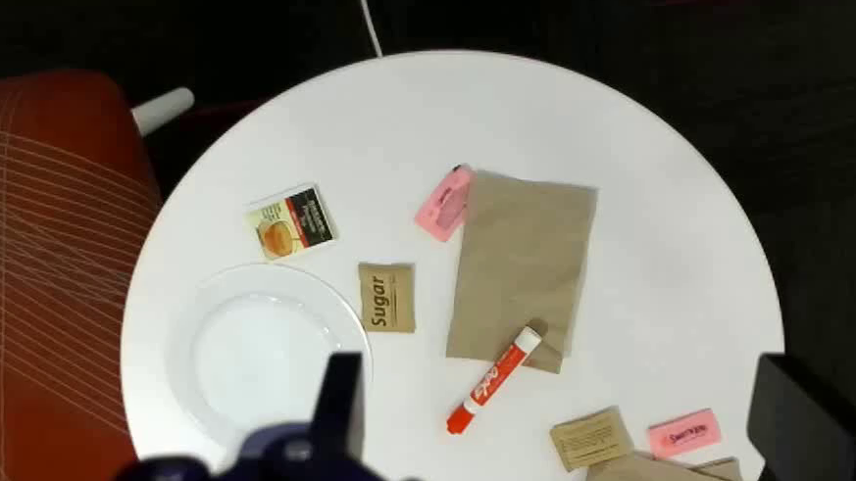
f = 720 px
What is the distance between the red marker @ column 493, row 379 and the white desk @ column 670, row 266, measured point to point, in centimeters? Leave out the unit.

18.2

Let me know the depth of the pale plate. Report lengths in centimeters. Leave out the unit.

64.7

Would a ruler show the Sugar packet as wider than 2 cm? Answer yes or no.

yes

What's the spatial distance between the tan sheet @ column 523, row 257 and the pale plate @ column 258, row 355, in centimeters? Leave out the unit.

25.1

